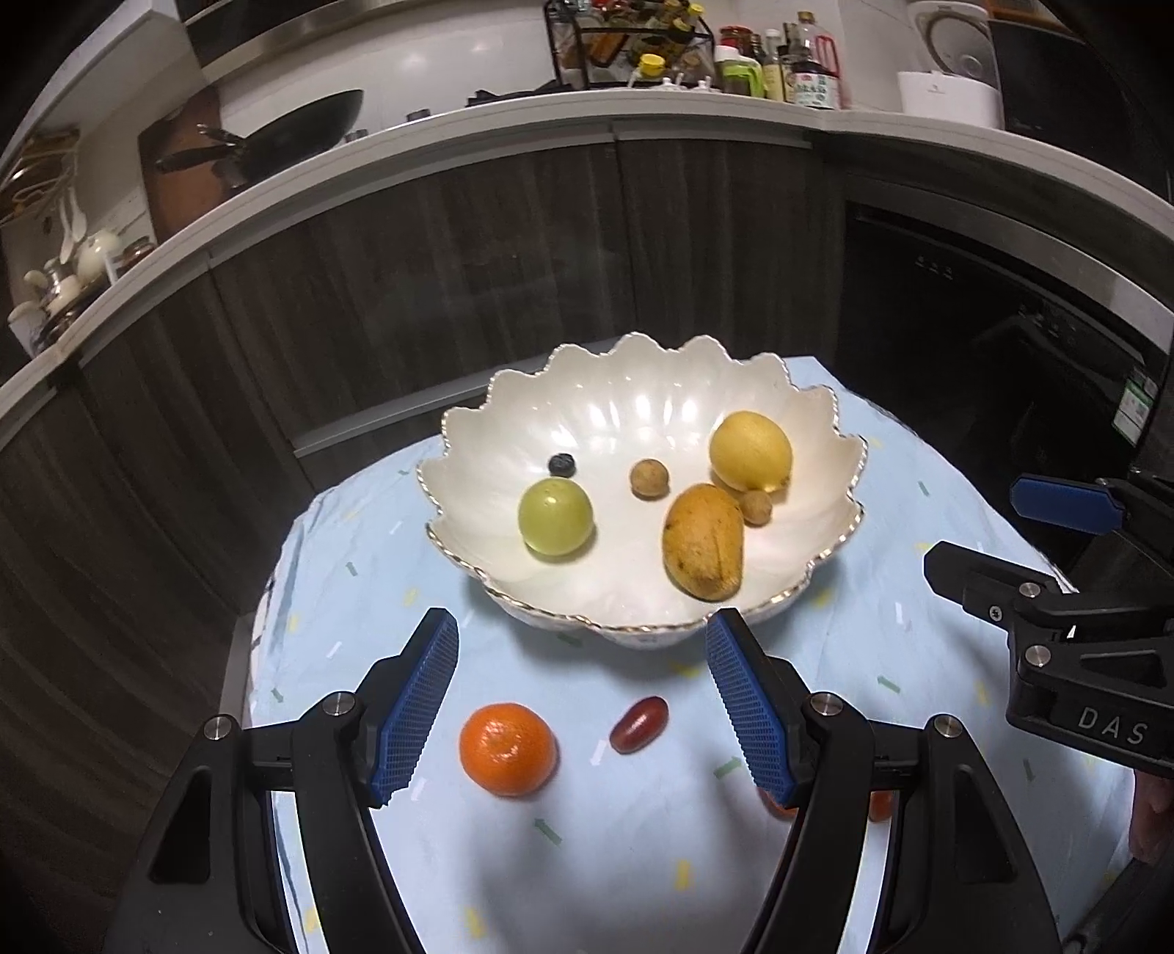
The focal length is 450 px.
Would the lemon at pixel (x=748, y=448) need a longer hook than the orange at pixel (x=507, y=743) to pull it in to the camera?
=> Yes.
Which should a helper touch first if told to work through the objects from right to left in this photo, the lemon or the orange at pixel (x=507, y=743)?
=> The lemon.
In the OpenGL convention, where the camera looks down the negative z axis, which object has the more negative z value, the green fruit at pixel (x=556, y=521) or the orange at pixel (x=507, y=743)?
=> The green fruit.
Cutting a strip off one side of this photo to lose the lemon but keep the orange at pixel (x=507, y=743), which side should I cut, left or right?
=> Right.
